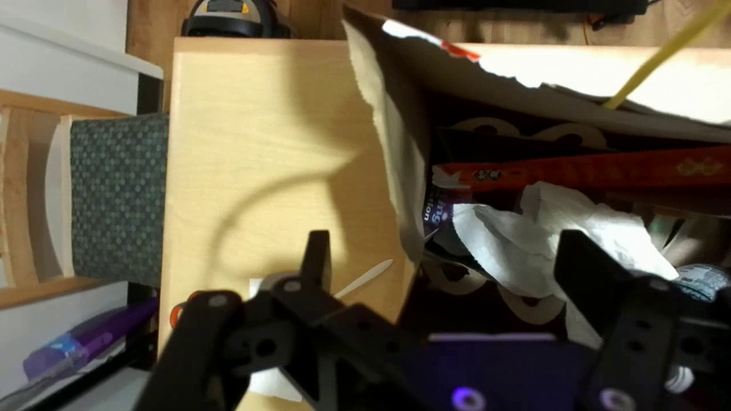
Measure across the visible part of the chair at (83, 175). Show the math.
Real size ≈ 47.0 cm
Edge pixels: (83, 105), (83, 288)
Size in the image = 288 − 105 = 183 px
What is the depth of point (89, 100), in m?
1.195
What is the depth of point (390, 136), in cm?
16.8
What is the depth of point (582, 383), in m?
0.079
